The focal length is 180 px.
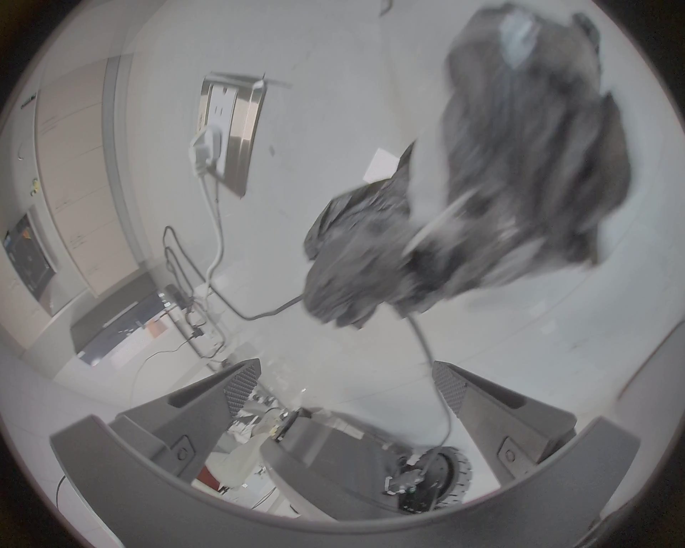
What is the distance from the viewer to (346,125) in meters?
0.100

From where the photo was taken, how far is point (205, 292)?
0.413m

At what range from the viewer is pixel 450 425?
221 millimetres

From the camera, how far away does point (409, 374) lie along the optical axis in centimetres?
19.5

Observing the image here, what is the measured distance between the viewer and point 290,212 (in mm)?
158

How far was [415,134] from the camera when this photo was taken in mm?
87

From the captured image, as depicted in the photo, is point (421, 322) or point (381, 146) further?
point (421, 322)

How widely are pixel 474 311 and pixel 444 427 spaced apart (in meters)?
0.264

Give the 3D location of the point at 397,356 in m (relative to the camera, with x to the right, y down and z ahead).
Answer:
(0.060, 0.091, 0.188)

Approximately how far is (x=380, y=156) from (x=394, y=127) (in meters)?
0.020

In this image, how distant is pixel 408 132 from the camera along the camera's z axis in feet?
0.287

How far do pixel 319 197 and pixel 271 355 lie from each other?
1.269ft

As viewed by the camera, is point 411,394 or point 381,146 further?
point 411,394

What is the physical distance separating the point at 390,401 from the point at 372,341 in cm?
14.5

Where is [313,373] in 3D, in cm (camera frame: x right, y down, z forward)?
(-5.6, 18.8, 32.2)

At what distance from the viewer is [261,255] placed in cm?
21.2

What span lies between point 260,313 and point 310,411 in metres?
0.457

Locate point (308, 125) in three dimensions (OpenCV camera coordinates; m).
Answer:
(-0.025, -0.108, 0.109)

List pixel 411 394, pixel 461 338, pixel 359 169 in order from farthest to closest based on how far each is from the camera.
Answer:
pixel 411 394, pixel 461 338, pixel 359 169

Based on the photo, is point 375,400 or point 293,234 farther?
point 375,400

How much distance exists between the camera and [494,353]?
0.127 metres

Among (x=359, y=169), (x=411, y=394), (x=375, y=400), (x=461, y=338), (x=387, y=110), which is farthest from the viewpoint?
(x=375, y=400)

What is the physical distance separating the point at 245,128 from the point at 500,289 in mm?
246
